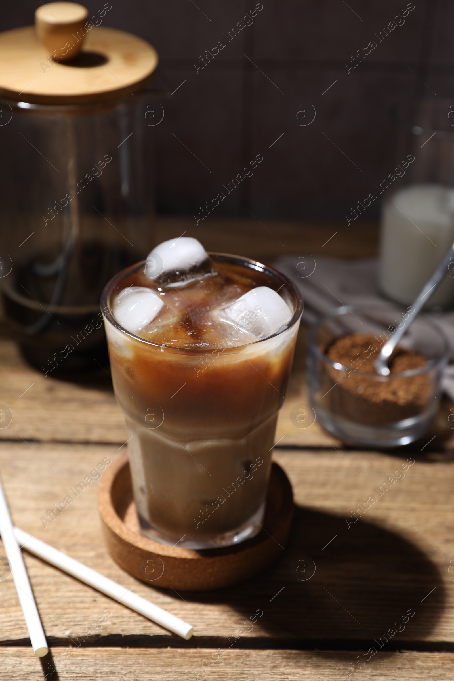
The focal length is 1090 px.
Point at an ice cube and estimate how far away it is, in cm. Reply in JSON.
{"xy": [258, 312], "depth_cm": 48.0}
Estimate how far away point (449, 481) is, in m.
0.59
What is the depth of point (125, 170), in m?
0.66
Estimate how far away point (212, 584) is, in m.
0.51
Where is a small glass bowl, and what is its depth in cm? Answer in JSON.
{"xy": [373, 392], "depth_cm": 60.5}
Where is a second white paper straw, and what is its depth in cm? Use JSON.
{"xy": [103, 584], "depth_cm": 50.9}
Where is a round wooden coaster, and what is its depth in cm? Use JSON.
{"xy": [184, 559], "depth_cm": 50.3}
